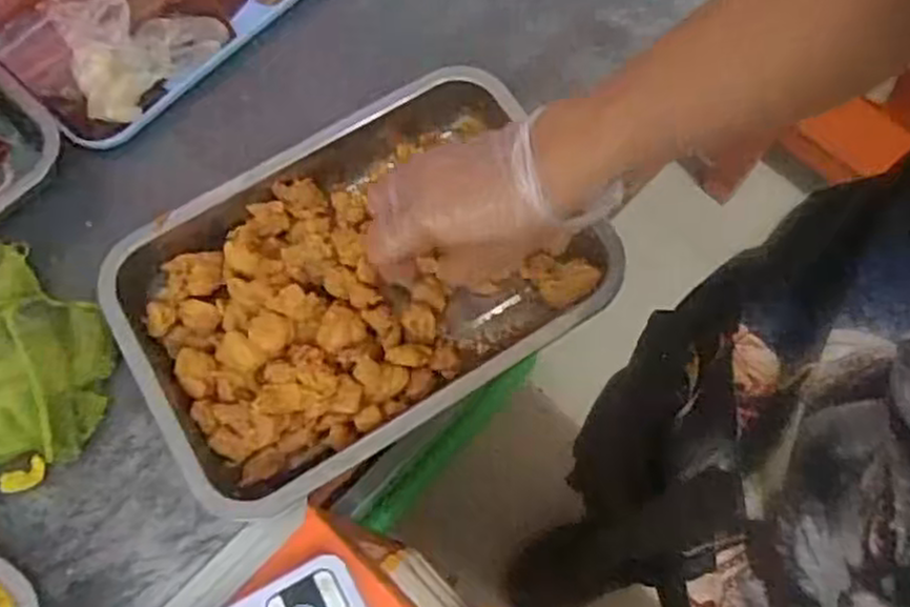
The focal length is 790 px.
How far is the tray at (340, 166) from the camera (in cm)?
53.8
